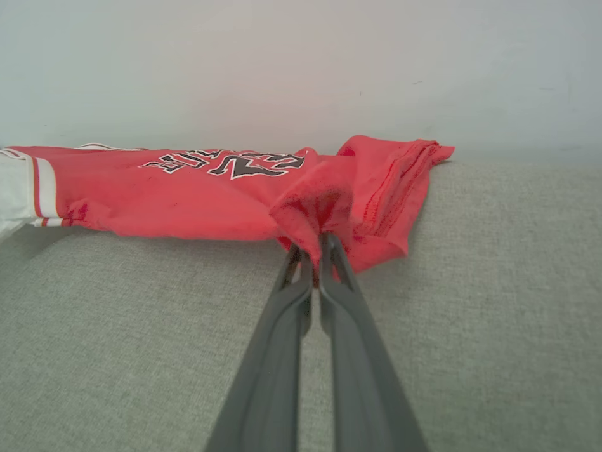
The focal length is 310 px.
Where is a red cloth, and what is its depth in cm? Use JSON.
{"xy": [214, 194], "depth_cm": 21.5}
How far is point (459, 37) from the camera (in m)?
0.325
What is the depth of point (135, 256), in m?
0.227
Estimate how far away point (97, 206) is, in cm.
23.6
